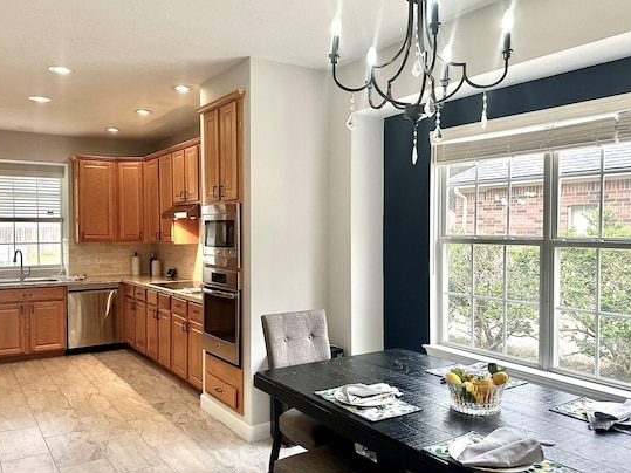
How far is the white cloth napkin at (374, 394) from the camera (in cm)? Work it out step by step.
Opposite edges: (340, 395), (402, 393)
Real size ≈ 25.6 cm
Apparent size = sqrt((402 - 340)^2 + (395 - 393)^2) = 62 px
Focal length ≈ 530 px
Distance from the camera = focal length * real size / apparent size = 530 * 25.6 / 62 = 218.8 cm
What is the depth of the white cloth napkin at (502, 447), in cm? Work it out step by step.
Opposite edges: (448, 452), (542, 444)
Real size ≈ 28.2 cm
Apparent size = sqrt((542 - 448)^2 + (452 - 444)^2) = 94 px
Distance from the camera = focal length * real size / apparent size = 530 * 28.2 / 94 = 159.0 cm
